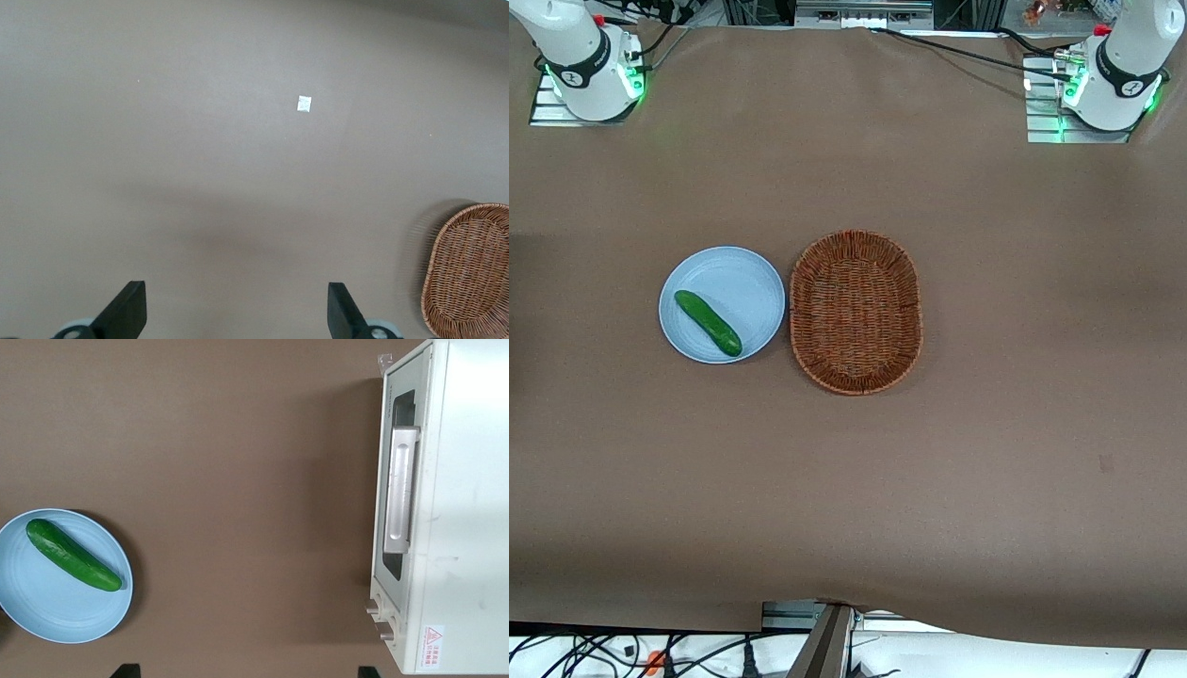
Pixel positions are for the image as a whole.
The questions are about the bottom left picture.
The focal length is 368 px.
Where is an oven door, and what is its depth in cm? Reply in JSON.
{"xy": [399, 489], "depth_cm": 38.1}
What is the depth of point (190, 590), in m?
0.606
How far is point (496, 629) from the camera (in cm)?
39.8
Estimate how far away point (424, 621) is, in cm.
39.6
